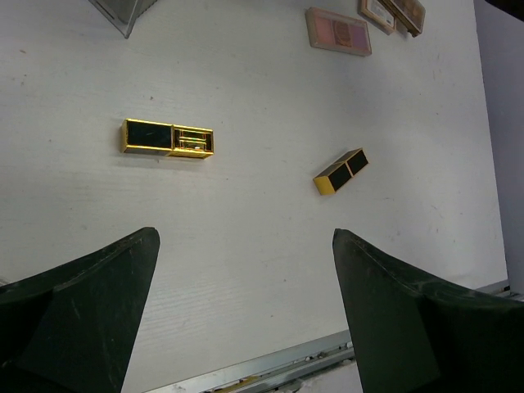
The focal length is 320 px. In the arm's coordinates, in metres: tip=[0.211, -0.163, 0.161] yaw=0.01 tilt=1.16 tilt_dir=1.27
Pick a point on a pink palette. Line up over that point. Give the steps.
Pink palette: pixel (333, 32)
Spot straight below the gripper: (151, 244)
Gap right in the picture ≈ 0.203 m
Gap up in the picture ≈ 0.270 m
Picture right, in the arm's axes = (cos(yaw), sin(yaw)) = (cos(0.01), sin(0.01)) = (1.000, 0.010)
Picture up, in the arm's axes = (-sin(yaw), cos(yaw)) = (-0.010, 1.000)
Move = gap right × picture right + gap up × picture up = 0.203 × (1.000, 0.010) + 0.270 × (-0.010, 1.000) = (0.200, 0.272) m
Goal = tip + move = (0.211, -0.163) + (0.200, 0.272) = (0.411, 0.109) m
Distance to move = √(0.200² + 0.272²) = 0.338 m
Lined up already (within 0.02 m)? 0.338 ≥ 0.02, so no
